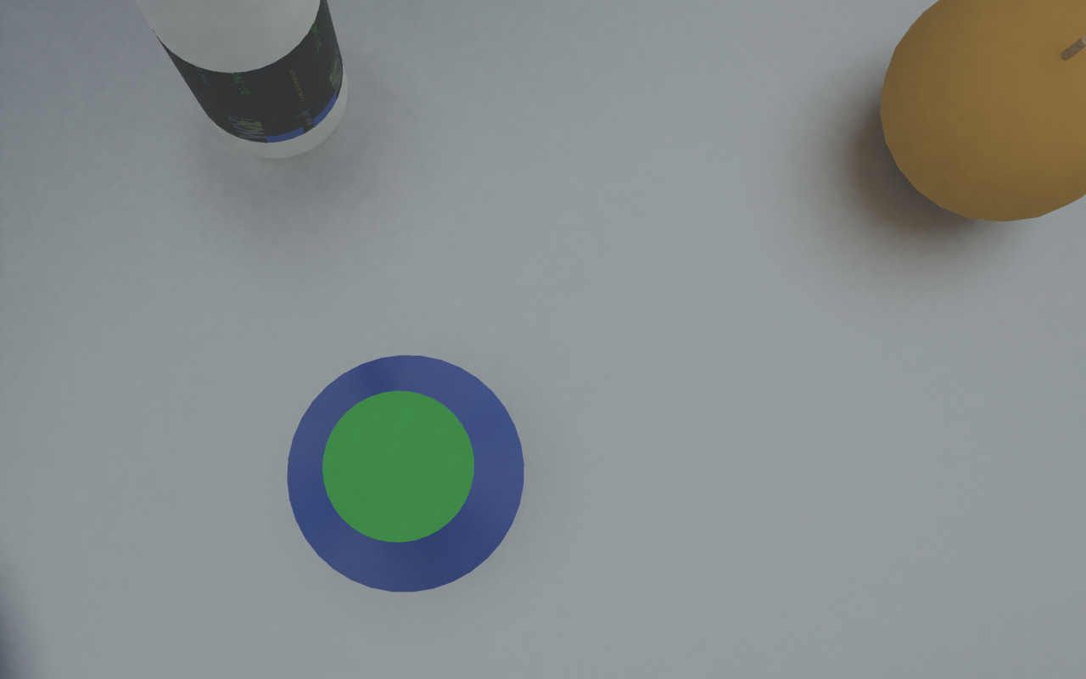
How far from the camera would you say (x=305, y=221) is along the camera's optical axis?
1.122ft

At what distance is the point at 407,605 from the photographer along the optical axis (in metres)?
0.327

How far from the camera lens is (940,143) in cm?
31.2

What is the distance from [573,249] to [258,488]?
11.7 centimetres

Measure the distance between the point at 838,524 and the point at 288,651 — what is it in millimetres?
166

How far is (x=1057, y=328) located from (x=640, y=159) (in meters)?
0.141

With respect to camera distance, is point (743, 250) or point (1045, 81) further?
point (743, 250)

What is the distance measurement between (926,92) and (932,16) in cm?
2.4

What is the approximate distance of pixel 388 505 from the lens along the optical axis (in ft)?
0.735

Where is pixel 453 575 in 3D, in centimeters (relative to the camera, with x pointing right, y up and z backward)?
(-2.0, -5.3, -25.4)

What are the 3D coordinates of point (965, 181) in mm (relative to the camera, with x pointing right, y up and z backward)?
(117, 44, -314)

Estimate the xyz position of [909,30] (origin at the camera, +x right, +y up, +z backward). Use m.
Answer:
(0.106, 0.090, -0.328)

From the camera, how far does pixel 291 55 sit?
11.06 inches

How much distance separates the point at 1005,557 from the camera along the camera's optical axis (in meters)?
0.342

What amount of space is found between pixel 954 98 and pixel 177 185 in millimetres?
224

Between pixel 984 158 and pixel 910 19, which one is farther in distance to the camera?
pixel 910 19

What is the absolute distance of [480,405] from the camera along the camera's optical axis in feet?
0.835

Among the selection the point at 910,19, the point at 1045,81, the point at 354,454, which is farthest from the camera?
the point at 910,19

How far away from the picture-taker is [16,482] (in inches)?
12.78

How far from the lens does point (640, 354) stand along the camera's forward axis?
1.127 ft

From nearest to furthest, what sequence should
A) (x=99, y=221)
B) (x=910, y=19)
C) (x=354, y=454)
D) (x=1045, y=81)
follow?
(x=354, y=454), (x=1045, y=81), (x=99, y=221), (x=910, y=19)

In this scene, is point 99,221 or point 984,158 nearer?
point 984,158

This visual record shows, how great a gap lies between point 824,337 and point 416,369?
0.148 meters
